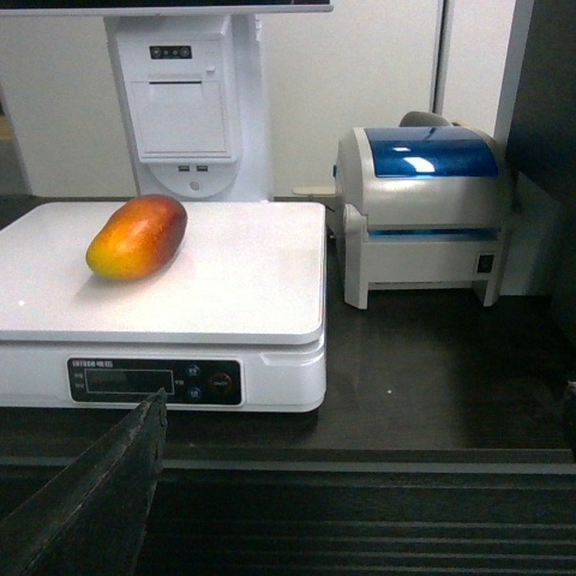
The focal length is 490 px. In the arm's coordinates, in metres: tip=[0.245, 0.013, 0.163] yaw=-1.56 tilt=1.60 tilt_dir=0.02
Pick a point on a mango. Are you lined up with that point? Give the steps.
Mango: at (141, 239)
Where the gripper would land, going straight down: below the picture
Error right in the picture ~ -0.155 m
Error up in the picture ~ 0.288 m
Picture right, in the arm's axes = (cos(yaw), sin(yaw)) = (cos(-1.56), sin(-1.56)) = (0.011, -1.000)
Picture up, in the arm's axes = (-sin(yaw), cos(yaw)) = (1.000, 0.011)
Move = error right * picture right + error up * picture up = -0.155 * (0.011, -1.000) + 0.288 * (1.000, 0.011) = (0.286, 0.158) m
New position = tip + move = (0.245, 0.013) + (0.286, 0.158) = (0.531, 0.171) m
Length of the move = sqrt(0.286**2 + 0.158**2) = 0.327 m
Lined up (within 0.02 m)? 0.327 >= 0.02, so no
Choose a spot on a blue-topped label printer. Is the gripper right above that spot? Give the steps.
Blue-topped label printer: at (423, 191)
Where the gripper would land, going straight down: below the picture
Error right in the picture ~ 0.091 m
Error up in the picture ~ 0.396 m
Picture right, in the arm's axes = (cos(yaw), sin(yaw)) = (cos(-1.56), sin(-1.56)) = (0.011, -1.000)
Picture up, in the arm's axes = (-sin(yaw), cos(yaw)) = (1.000, 0.011)
Move = error right * picture right + error up * picture up = 0.091 * (0.011, -1.000) + 0.396 * (1.000, 0.011) = (0.397, -0.087) m
New position = tip + move = (0.245, 0.013) + (0.397, -0.087) = (0.642, -0.074) m
Length of the move = sqrt(0.397**2 + (-0.087)**2) = 0.406 m
Lined up (within 0.02 m)? 0.406 >= 0.02, so no
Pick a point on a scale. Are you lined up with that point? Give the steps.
Scale: at (87, 327)
Where the gripper would land, going straight down: below the picture
Error right in the picture ~ -0.181 m
Error up in the picture ~ 0.221 m
Picture right, in the arm's axes = (cos(yaw), sin(yaw)) = (cos(-1.56), sin(-1.56)) = (0.011, -1.000)
Picture up, in the arm's axes = (-sin(yaw), cos(yaw)) = (1.000, 0.011)
Move = error right * picture right + error up * picture up = -0.181 * (0.011, -1.000) + 0.221 * (1.000, 0.011) = (0.219, 0.183) m
New position = tip + move = (0.245, 0.013) + (0.219, 0.183) = (0.464, 0.196) m
Length of the move = sqrt(0.219**2 + 0.183**2) = 0.285 m
Lined up (within 0.02 m)? 0.285 >= 0.02, so no
